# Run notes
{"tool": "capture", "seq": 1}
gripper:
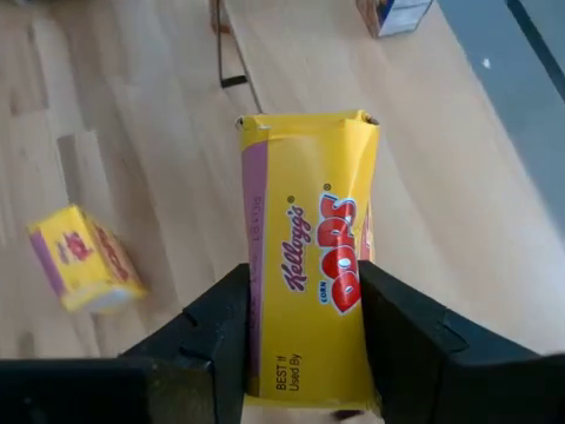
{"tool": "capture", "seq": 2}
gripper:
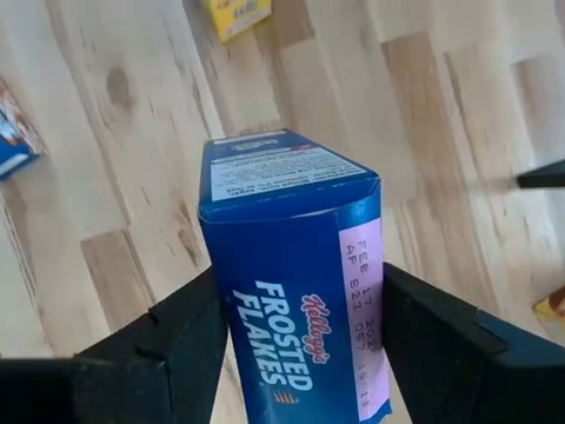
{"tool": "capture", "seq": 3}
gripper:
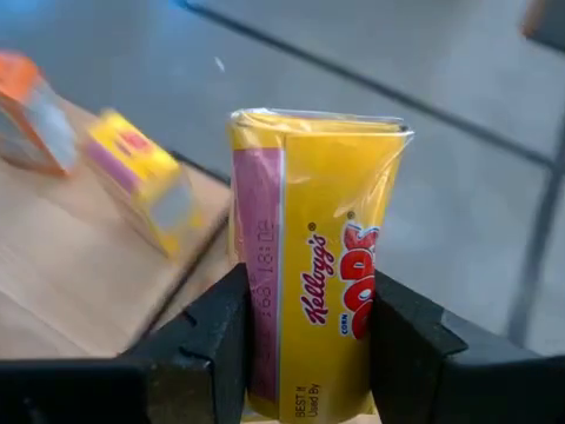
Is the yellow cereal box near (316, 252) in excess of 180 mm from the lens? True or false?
false
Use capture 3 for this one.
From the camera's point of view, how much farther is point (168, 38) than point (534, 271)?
The gap is 331 mm.
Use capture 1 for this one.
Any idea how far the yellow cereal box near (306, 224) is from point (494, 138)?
It comes to 304 mm.
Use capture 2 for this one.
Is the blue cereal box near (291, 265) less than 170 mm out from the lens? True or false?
true
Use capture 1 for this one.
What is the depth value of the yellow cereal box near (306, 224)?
I'd estimate 84 mm.
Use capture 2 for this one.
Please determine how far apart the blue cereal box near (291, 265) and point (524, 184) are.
Looks like 286 mm.
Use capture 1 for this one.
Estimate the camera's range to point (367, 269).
99 mm or so.
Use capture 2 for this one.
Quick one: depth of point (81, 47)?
Its depth is about 282 mm.
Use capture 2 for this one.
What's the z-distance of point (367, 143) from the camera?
The camera is 294 mm from point (367, 143).
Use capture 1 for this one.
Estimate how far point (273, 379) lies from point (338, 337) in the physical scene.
roughly 17 mm
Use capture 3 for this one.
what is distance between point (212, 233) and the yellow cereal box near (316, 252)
Close to 299 mm.
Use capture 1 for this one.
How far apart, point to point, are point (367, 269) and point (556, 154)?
approx 1817 mm
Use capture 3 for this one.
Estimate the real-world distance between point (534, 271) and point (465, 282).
Close to 256 mm.
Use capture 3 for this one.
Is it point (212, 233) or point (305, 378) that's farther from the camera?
Point (212, 233), it's more distant.
